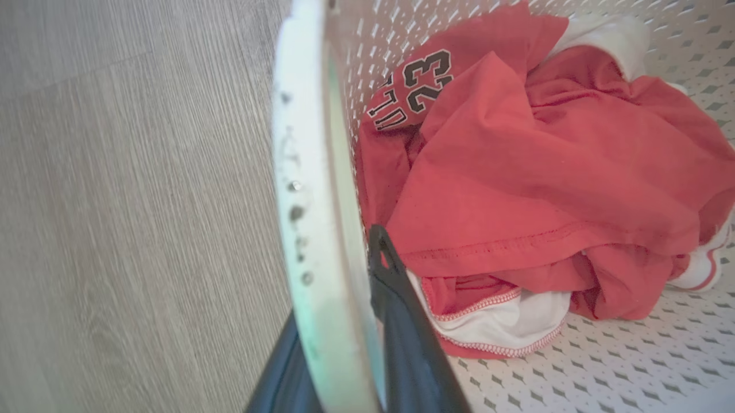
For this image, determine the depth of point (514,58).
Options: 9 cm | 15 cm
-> 15 cm
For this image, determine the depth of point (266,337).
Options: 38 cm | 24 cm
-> 24 cm
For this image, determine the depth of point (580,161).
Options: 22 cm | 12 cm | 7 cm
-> 12 cm
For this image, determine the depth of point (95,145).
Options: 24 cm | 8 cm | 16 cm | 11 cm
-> 24 cm
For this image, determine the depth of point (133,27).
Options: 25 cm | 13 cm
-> 25 cm
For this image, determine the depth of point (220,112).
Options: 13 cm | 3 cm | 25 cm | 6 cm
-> 25 cm
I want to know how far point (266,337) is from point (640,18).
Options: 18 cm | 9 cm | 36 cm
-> 36 cm
